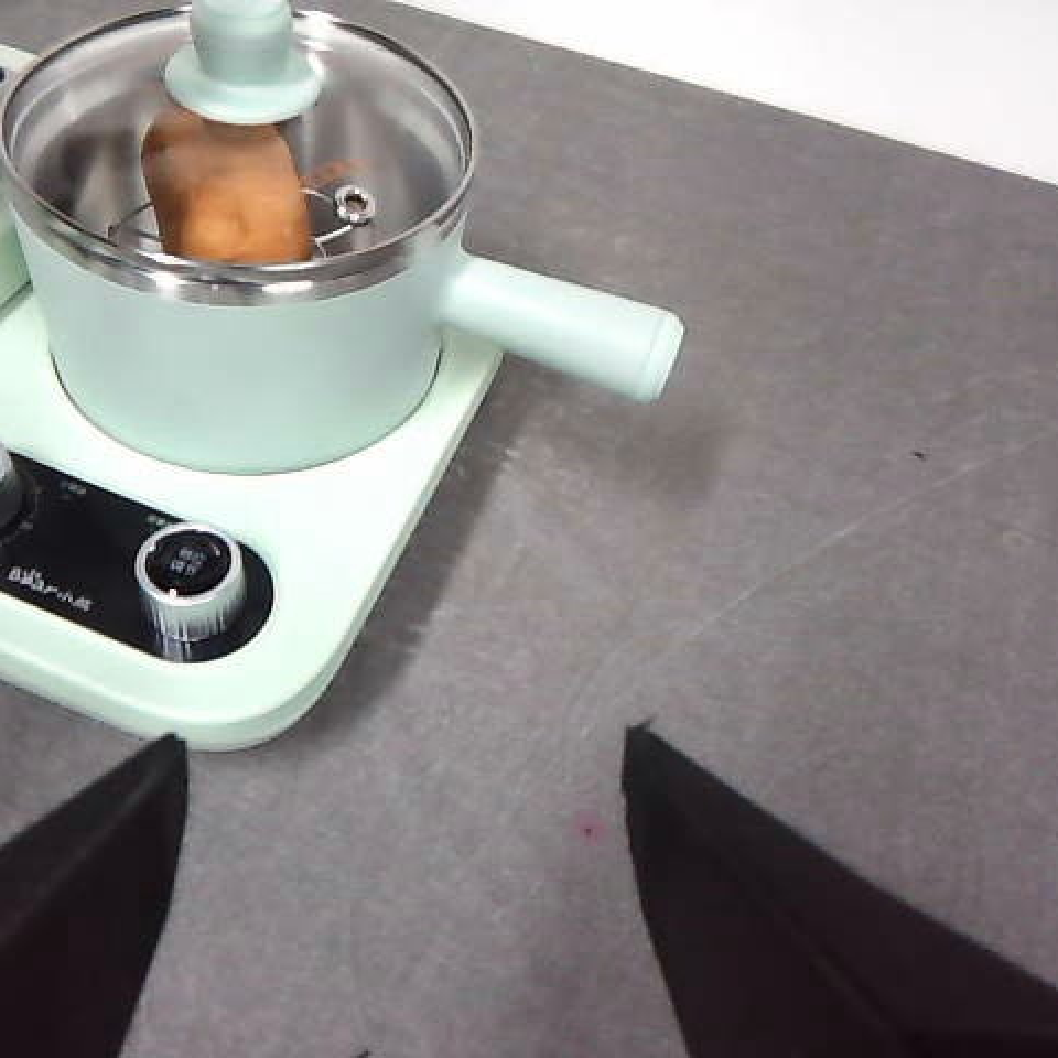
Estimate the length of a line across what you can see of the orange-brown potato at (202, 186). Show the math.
True size ≈ 5.5 cm
Edges: (148, 186), (300, 186)
Size in pixels = 300 − 148 = 152 px
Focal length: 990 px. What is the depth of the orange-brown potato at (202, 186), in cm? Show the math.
Distance = focal length × true size / size in pixels = 990 × 5.5 / 152 = 35.8 cm
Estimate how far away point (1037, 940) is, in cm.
34.1
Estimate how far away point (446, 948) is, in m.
0.323
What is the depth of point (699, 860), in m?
0.095
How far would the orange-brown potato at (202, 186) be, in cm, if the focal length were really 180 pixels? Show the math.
Distance = focal length × true size / size in pixels = 180 × 5.5 / 152 = 6.5 cm
